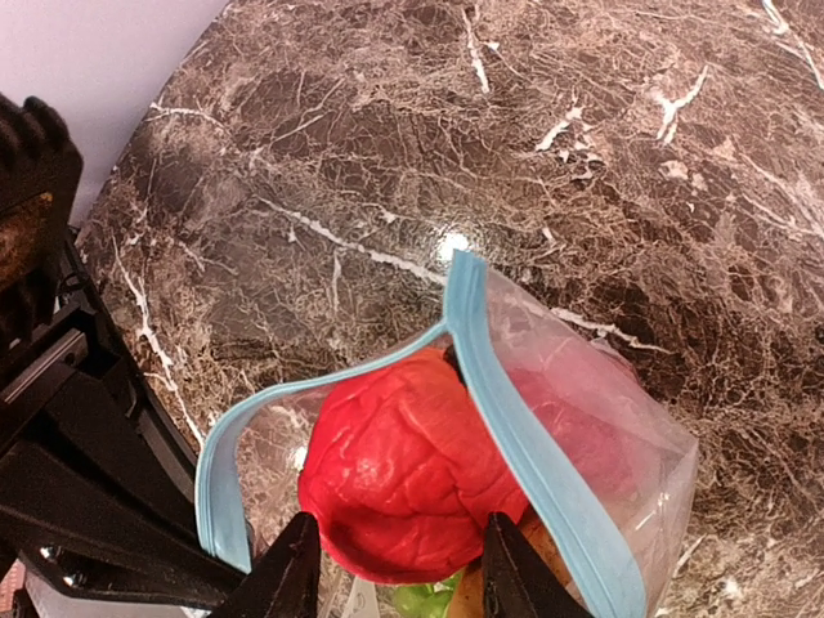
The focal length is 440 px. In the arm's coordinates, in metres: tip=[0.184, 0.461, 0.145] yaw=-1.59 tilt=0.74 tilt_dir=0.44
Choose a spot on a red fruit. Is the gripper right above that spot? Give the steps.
Red fruit: at (404, 477)
Where the gripper would land: (416, 523)
Error right in the image ≈ -0.001 m
Error up in the image ≈ 0.013 m
Image right, in the arm's axes = (cos(yaw), sin(yaw)) = (cos(-1.59), sin(-1.59)) = (-0.019, -1.000)
Image up, in the arm's axes = (-sin(yaw), cos(yaw)) = (1.000, -0.019)
Move = error right · image right + error up · image up = -0.001 · (-0.019, -1.000) + 0.013 · (1.000, -0.019) = (0.013, 0.001) m
Target = tip + move = (0.184, 0.461) + (0.013, 0.001) = (0.197, 0.462) m
Distance to move = √(0.013² + 0.001²) = 0.013 m
Lined up (within 0.02 m)? 0.013 < 0.02, so yes
